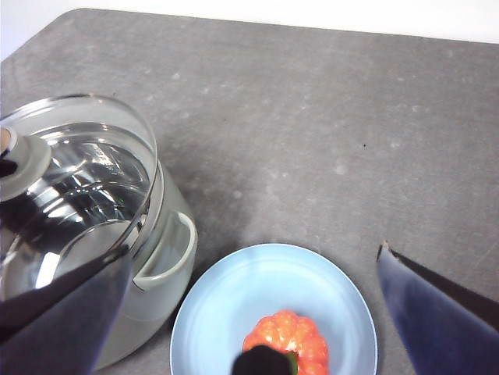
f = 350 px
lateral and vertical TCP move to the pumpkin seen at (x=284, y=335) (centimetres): right 2.6 and down 16.2
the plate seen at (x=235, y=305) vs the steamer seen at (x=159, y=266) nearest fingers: steamer
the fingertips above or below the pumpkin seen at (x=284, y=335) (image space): above
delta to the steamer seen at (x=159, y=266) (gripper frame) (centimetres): left 8.5, down 10.5 and forward 14.9
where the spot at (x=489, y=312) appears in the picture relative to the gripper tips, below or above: below
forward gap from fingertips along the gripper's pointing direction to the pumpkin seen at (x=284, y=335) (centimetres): 12.6
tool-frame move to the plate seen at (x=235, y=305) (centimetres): left 2.2, down 18.9 and forward 19.9
